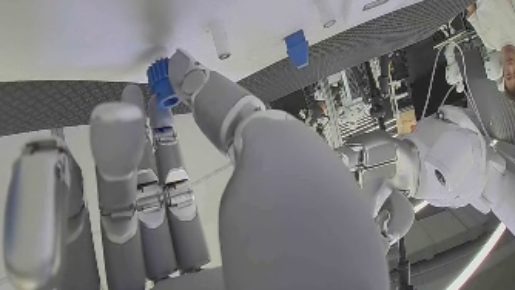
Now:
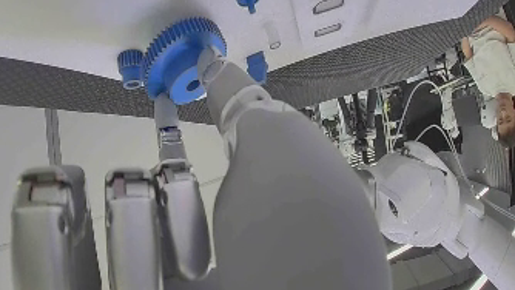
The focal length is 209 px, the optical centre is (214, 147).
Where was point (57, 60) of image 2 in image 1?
[68, 71]
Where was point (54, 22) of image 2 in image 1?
[63, 19]
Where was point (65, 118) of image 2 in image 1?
[71, 125]
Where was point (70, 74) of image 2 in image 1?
[83, 84]
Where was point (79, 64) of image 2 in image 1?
[95, 70]
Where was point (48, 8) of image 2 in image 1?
out of view
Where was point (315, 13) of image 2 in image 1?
out of view
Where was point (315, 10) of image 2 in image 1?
out of view
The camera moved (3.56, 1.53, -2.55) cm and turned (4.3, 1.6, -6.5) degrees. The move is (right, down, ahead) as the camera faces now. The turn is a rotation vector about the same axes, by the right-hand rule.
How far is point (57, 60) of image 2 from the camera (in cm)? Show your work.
Same point in image 1: (68, 71)
Lens distortion: too large to triangulate
Estimated depth ≈ 13.2 cm
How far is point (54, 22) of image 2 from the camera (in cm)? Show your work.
Same point in image 1: (63, 19)
Lens distortion: too large to triangulate
Estimated depth ≈ 9.5 cm
